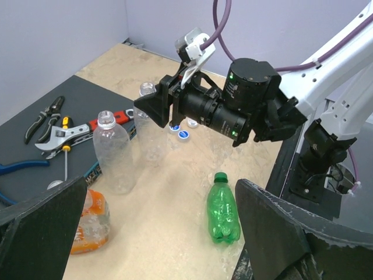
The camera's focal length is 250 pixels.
### In the left-right direction, how far is the capped green bottle @ (222,210) from the fingers? A rough figure will do.
11 centimetres right

### Quick check: fingertips to the capped green bottle @ (222,210), along the approach axis, how far? A rough figure will do.
15 centimetres

